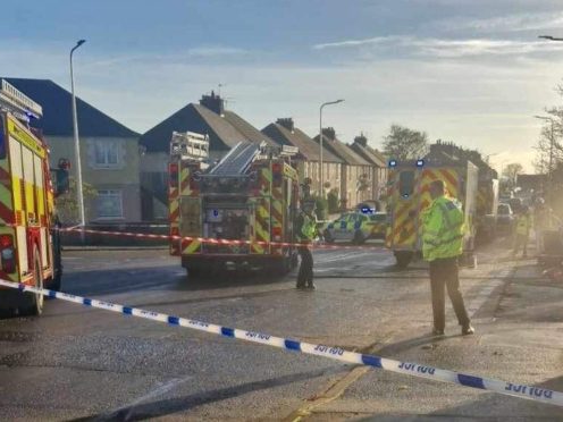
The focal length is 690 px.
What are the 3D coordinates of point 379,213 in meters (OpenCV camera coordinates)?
(4.43, 0.13, 31.19)

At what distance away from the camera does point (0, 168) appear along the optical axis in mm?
8231

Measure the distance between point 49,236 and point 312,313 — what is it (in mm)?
4432

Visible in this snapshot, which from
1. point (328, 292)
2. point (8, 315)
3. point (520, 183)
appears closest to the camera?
point (8, 315)

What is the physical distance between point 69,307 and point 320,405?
6.08 m

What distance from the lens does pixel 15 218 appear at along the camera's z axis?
8333 mm

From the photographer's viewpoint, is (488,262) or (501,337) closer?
(501,337)

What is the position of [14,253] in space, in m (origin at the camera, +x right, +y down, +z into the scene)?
(-3.21, 0.51, 8.29)

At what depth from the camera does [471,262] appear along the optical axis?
55.2 feet

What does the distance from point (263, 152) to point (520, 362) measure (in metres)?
9.88

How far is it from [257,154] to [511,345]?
353 inches

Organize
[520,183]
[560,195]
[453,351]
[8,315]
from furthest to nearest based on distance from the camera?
1. [520,183]
2. [560,195]
3. [8,315]
4. [453,351]

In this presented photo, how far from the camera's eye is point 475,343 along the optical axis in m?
7.37

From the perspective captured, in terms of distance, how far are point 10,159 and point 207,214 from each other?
6264mm

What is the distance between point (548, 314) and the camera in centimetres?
926

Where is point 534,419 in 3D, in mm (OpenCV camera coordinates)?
(1715, 1415, 4701)

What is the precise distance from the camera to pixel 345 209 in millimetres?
65895

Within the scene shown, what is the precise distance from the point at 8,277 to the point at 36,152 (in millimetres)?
2609

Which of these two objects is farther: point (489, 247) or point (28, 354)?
point (489, 247)

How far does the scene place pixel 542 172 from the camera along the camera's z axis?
2238 inches

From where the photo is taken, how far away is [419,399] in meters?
5.28

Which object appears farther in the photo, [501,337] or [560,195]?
[560,195]

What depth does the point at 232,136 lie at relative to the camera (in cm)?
5318
